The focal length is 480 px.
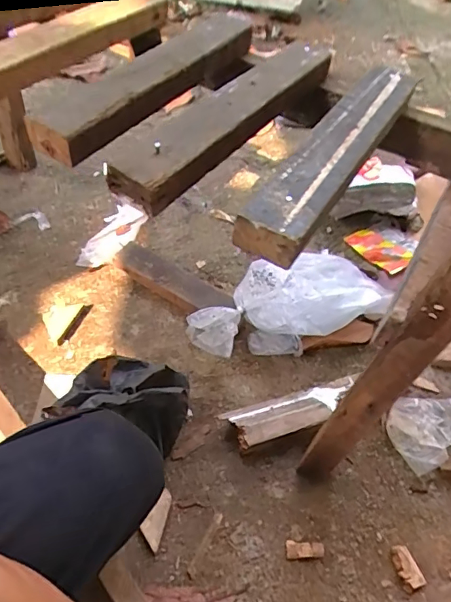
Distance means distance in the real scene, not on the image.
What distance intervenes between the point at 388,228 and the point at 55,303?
75.3cm

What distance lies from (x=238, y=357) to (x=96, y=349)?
9.63 inches

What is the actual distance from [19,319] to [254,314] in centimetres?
40.1

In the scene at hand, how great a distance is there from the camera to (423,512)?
69.9cm

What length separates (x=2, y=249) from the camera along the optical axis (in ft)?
3.034

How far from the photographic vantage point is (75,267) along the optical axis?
0.933m

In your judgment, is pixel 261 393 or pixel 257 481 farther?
pixel 261 393

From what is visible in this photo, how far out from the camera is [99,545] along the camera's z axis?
406 mm

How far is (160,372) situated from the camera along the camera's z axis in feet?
2.334

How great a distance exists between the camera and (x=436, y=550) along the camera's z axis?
0.667 metres

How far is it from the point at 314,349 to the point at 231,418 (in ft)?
0.717

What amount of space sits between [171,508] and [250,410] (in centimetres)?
17.7

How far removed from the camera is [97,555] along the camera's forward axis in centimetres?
40.6

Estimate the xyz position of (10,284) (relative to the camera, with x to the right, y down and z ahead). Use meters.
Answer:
(-0.385, -0.029, 0.864)

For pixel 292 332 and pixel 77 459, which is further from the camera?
pixel 292 332

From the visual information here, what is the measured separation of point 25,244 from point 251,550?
2.235 feet

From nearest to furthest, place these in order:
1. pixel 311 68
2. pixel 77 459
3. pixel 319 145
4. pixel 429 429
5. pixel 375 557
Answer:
1. pixel 77 459
2. pixel 319 145
3. pixel 311 68
4. pixel 375 557
5. pixel 429 429

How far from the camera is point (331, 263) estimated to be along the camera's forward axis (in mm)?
914

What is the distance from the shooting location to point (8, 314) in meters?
0.827

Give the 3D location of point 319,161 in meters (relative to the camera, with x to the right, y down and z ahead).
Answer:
(0.089, -0.132, 0.454)

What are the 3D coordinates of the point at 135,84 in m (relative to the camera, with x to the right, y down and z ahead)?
(-0.100, -0.239, 0.533)

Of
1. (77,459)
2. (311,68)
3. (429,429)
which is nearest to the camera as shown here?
(77,459)

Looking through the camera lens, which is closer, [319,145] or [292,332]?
[319,145]
